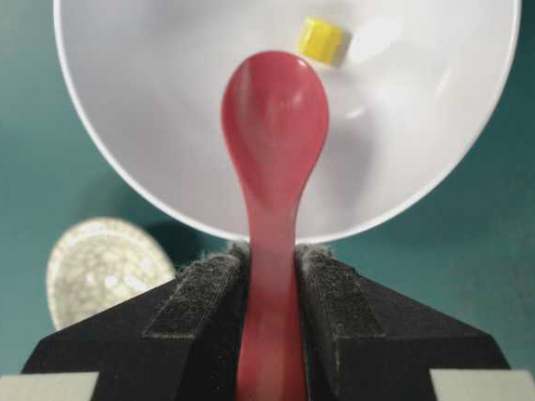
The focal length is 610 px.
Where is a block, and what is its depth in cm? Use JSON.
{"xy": [321, 42], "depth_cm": 24.2}
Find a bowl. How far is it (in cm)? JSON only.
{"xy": [435, 129], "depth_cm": 22.0}
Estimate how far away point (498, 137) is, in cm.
25.7
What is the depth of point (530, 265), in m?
0.268
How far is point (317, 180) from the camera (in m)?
0.242
